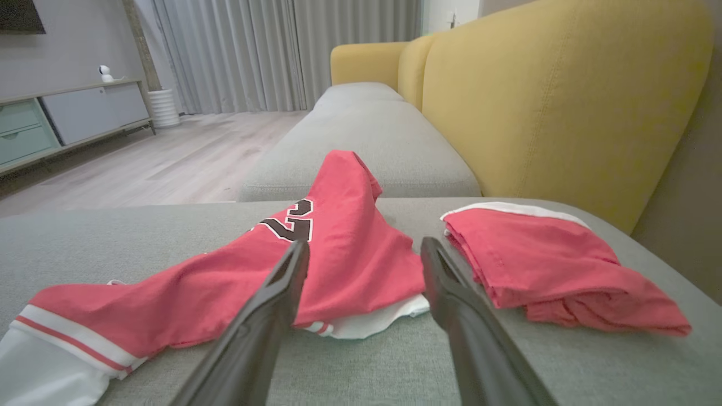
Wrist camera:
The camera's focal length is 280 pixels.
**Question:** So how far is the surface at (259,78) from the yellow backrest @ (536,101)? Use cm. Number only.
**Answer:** 366

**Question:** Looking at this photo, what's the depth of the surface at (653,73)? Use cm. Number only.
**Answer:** 42

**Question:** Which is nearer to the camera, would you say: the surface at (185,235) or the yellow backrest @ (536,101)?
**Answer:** surface at (185,235)

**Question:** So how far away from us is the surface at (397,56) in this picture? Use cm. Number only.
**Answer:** 243

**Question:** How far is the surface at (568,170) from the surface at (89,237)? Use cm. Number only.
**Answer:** 78

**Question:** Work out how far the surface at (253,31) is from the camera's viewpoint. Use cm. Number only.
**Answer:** 312

